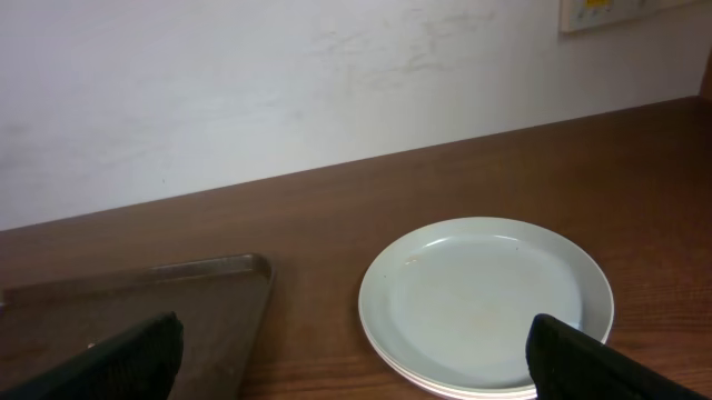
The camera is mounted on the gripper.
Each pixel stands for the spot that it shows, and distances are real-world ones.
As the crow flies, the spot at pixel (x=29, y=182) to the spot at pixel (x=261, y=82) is 463 mm.
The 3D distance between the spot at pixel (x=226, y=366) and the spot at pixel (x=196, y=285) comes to 133 mm.
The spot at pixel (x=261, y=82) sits 556 mm from the camera.
